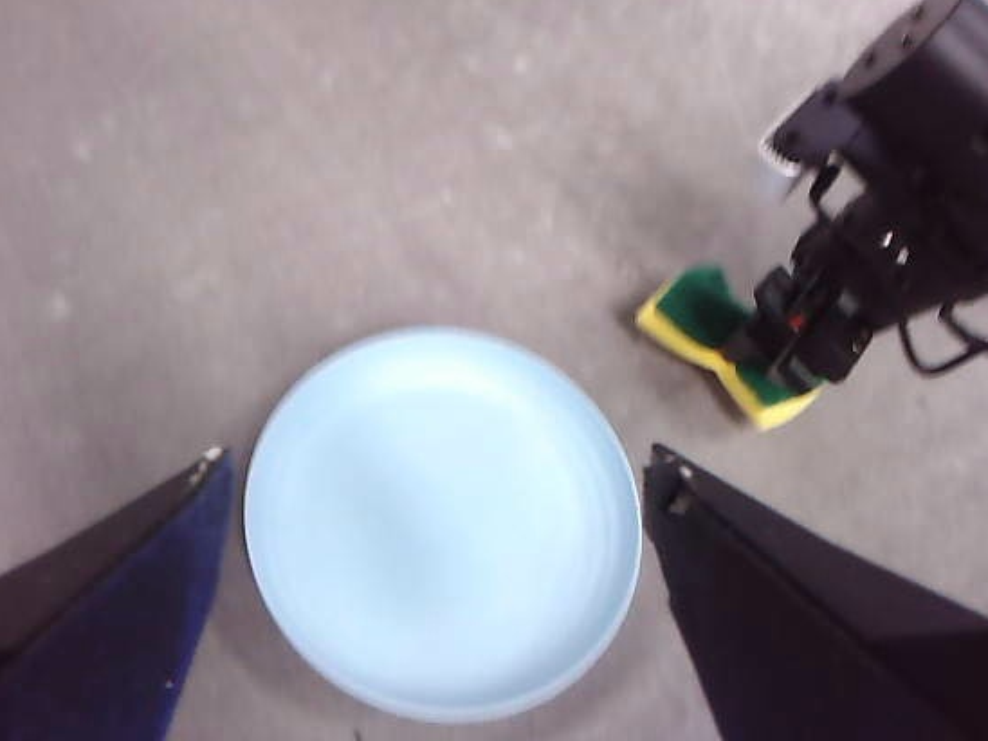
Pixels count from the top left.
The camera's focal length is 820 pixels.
Which of the whole plate located at (444, 521) and the sponge located at (711, 327) sits nearer to my fingertips? the whole plate
